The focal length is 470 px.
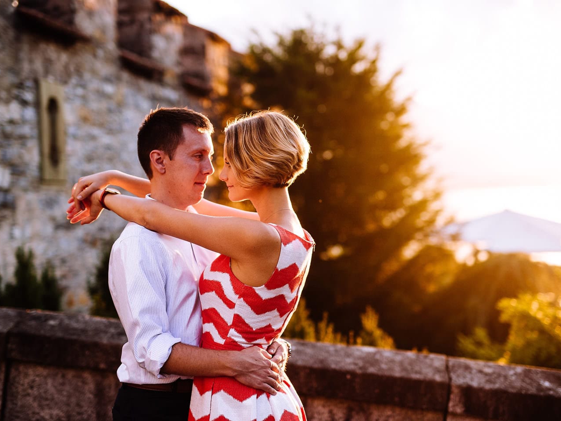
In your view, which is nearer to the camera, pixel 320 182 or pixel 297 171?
pixel 297 171

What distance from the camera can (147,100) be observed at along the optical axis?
871 centimetres

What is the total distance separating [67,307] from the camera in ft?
22.0

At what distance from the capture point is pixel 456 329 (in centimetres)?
829

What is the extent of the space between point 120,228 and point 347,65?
6.83 m

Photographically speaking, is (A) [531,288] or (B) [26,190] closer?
(B) [26,190]

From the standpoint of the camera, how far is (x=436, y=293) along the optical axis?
9.54 metres

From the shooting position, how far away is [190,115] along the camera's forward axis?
1.96 meters

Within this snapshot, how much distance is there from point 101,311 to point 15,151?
2.67m

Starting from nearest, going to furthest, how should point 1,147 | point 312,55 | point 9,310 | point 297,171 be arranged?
point 297,171 → point 9,310 → point 1,147 → point 312,55

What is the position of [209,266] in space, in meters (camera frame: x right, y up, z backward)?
(-0.27, -0.21, -1.80)

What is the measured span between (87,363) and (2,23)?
485cm

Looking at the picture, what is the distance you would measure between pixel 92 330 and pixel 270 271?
1.63 m

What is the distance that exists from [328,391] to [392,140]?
974 centimetres

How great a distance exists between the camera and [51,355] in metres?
2.69

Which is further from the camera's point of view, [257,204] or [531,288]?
[531,288]

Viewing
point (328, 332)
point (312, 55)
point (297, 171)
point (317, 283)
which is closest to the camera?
point (297, 171)

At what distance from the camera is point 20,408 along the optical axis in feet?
9.10

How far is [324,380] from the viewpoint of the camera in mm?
2457

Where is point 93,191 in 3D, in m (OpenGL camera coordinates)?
(-0.79, 0.08, -2.01)

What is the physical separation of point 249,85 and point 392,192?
455 cm

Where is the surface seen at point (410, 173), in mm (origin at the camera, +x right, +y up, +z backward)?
(3172, 891, -11378)

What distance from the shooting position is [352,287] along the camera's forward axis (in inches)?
404
